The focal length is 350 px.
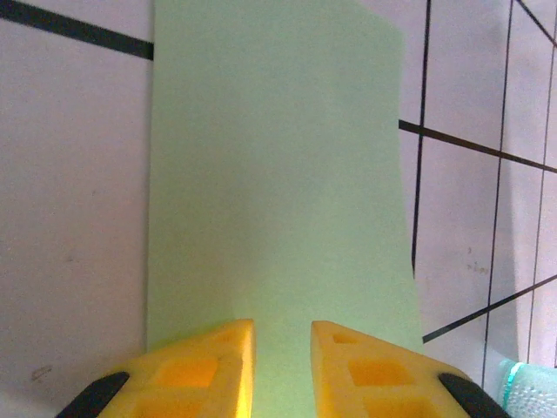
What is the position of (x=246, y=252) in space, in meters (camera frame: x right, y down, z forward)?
(-0.009, 0.012, 0.098)

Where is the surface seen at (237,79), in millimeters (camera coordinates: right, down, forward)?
(-11, -35, 92)

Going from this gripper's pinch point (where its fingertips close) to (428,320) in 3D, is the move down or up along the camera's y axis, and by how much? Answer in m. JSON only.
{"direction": "down", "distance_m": 0.020}

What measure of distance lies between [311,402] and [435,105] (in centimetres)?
13.9

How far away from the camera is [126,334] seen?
0.079 metres

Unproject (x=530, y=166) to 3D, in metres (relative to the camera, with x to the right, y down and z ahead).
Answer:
(0.192, -0.034, 0.258)

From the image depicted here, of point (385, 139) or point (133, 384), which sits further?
point (385, 139)

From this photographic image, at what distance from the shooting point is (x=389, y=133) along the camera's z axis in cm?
13.9

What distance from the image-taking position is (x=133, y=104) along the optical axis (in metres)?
0.076

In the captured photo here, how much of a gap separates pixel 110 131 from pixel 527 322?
0.338 metres

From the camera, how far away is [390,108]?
0.452ft

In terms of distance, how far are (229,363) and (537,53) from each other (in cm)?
30.9

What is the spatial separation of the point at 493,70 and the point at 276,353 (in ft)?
0.674

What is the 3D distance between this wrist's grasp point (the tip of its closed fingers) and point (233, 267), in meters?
0.023

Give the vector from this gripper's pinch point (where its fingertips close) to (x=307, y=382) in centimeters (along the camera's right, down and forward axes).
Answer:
(0.9, 2.5, 2.4)

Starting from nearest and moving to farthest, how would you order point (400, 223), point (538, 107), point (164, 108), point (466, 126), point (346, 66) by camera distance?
point (164, 108) < point (346, 66) < point (400, 223) < point (466, 126) < point (538, 107)

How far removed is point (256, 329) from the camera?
102 mm

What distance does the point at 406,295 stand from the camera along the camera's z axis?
156 millimetres

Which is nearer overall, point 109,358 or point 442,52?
point 109,358

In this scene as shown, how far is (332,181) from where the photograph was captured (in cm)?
11.9

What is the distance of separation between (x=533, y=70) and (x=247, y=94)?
0.843ft

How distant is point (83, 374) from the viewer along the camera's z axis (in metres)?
0.073

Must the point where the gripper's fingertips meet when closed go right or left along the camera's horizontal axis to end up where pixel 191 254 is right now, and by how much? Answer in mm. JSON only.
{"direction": "left", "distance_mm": 23}

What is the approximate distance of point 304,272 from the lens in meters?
0.113

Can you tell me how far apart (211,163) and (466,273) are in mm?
171

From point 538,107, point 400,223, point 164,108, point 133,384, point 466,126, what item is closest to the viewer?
point 133,384
